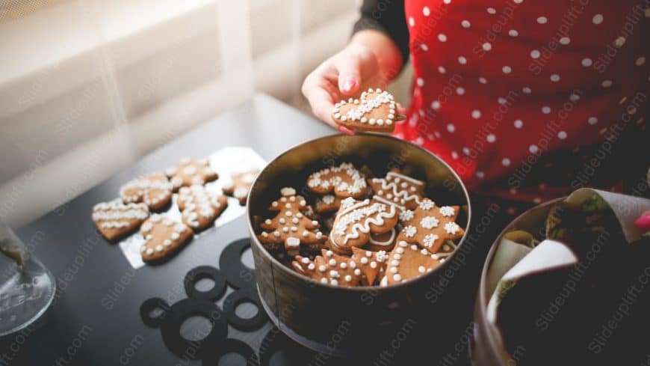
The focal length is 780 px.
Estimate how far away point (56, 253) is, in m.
0.833
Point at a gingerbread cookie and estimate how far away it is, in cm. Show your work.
Location: (361, 223)
Edges: (329, 239), (394, 206)
Apparent size = √((394 − 329)² + (239 − 206)²) = 73 px
True size ≈ 6.8 cm
Depth = focal length × true size / apparent size = 780 × 6.8 / 73 = 72.7 cm
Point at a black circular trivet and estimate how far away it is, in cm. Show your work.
Location: (182, 316)
Edges: (162, 336), (226, 319)
Apparent size = √((226 − 162)² + (336 − 319)²) = 66 px
True size ≈ 6.4 cm
Depth = focal length × true size / apparent size = 780 × 6.4 / 66 = 75.6 cm
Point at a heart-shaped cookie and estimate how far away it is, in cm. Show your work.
Location: (367, 112)
Edges: (332, 113), (403, 116)
Apparent size = √((403 − 332)² + (116 − 113)²) = 71 px
True size ≈ 7.0 cm
Depth = focal length × true size / apparent size = 780 × 7.0 / 71 = 76.9 cm
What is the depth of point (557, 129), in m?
0.855
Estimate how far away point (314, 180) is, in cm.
78.0
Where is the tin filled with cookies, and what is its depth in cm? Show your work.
Location: (355, 239)
Edges: (276, 323), (434, 156)
Apparent size = √((434 − 276)² + (323 − 156)²) = 230 px
True size ≈ 21.5 cm
Depth = focal length × true size / apparent size = 780 × 21.5 / 230 = 72.9 cm
